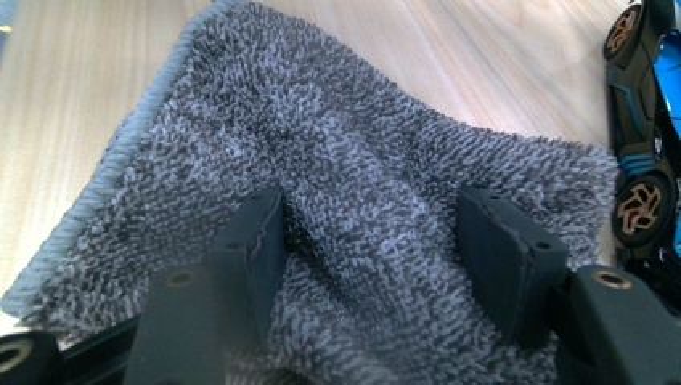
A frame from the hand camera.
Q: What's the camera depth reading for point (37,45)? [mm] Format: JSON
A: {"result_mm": 167}
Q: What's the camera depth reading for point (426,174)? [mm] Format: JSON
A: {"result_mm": 108}
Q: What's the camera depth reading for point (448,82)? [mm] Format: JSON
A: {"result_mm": 151}
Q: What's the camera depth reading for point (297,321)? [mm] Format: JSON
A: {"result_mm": 82}
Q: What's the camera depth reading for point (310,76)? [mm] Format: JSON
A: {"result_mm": 127}
